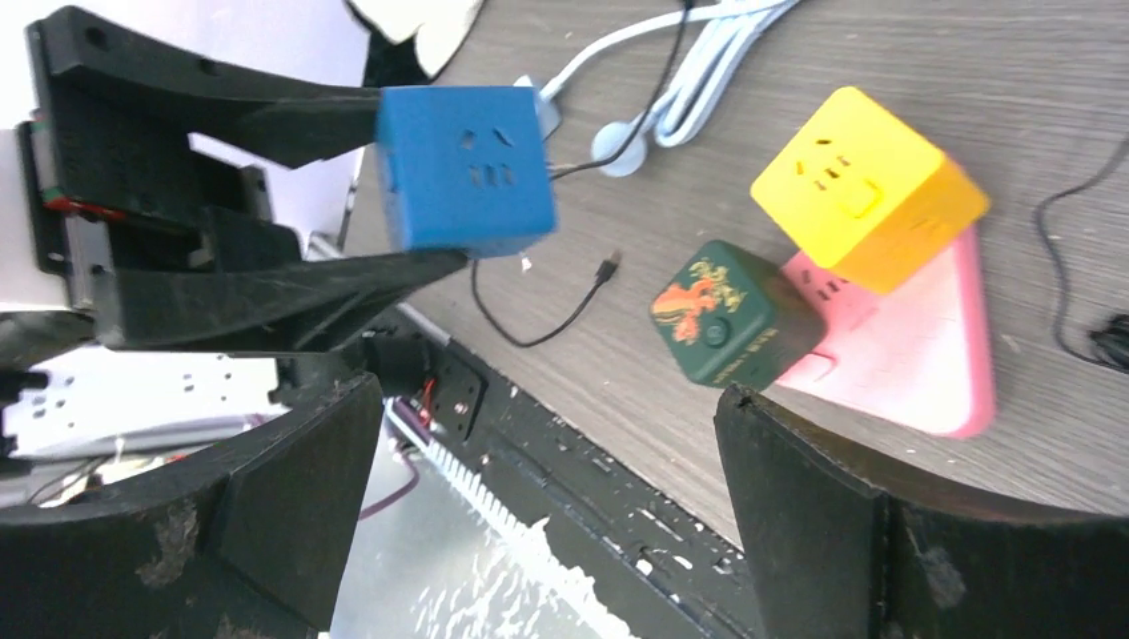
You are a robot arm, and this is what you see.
Prompt: With x increasing to the right across the image, is the x-coordinate of the yellow cube adapter greater than that of the blue plug-in socket block at <459, 147>?
Response: Yes.

Prompt: Trimming the picture from its right side, which would disappear sooner: the blue plug-in socket block at <459, 147> or the yellow cube adapter?
Response: The yellow cube adapter.

Prompt: If you crop this photo a little at a time from the bottom edge, which of the green cube at <739, 325> or the blue plug-in socket block at <459, 147> gets cut off first?
Response: The green cube.

